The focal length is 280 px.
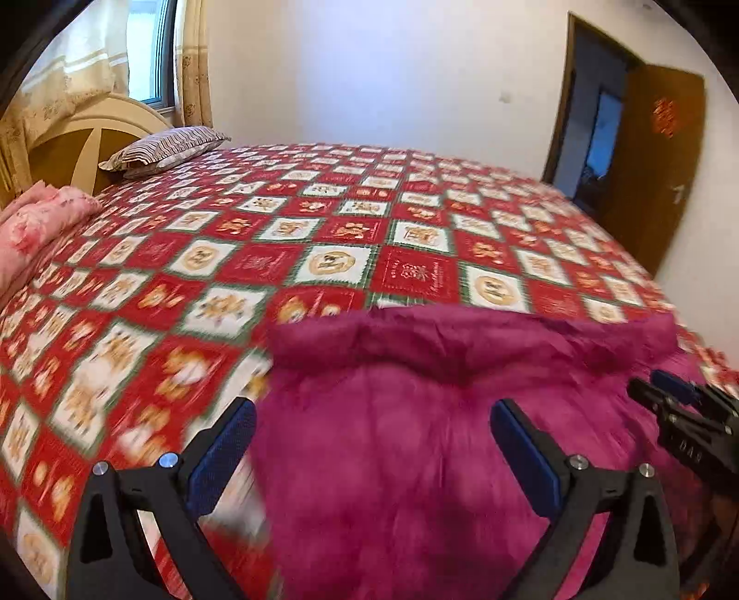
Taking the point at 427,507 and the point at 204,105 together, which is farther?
the point at 204,105

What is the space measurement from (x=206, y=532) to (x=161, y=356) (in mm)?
167

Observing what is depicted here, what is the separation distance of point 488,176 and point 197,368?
0.98 m

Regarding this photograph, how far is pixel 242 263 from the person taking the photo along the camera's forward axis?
0.33m

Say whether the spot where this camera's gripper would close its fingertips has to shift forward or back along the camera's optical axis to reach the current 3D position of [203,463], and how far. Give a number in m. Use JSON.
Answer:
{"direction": "back", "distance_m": 0.068}

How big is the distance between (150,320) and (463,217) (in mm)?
505

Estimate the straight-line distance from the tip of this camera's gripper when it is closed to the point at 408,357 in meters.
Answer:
0.07

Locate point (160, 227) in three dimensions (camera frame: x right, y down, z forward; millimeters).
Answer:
(-385, -165, 392)

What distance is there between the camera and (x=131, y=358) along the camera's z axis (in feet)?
0.66

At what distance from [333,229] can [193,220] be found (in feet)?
0.86

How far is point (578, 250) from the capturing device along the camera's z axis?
452 mm

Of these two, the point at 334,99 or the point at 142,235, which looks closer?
the point at 142,235

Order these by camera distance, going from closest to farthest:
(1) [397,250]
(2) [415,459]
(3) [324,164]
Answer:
(2) [415,459] < (1) [397,250] < (3) [324,164]

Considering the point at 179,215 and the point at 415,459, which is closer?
the point at 415,459

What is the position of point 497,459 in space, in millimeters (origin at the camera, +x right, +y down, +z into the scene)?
(74, 84, 142)

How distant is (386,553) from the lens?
0.11 meters

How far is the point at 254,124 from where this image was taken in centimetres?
163.2

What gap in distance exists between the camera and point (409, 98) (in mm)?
1506

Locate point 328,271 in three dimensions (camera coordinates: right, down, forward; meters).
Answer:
(-0.049, -0.052, 0.314)

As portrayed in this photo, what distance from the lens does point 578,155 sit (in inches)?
106.93

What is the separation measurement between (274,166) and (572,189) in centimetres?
424.1

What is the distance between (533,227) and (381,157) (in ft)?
1.94

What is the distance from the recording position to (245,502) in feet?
0.44

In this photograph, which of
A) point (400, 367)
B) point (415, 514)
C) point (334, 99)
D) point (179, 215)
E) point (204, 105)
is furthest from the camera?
point (334, 99)

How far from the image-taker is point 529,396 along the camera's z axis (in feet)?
0.59

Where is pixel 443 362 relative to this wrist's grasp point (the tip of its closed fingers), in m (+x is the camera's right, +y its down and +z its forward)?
(0.049, -0.004, 0.059)

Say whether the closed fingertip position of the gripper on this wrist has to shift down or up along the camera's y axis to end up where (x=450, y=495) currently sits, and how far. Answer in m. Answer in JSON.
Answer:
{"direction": "down", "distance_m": 0.064}
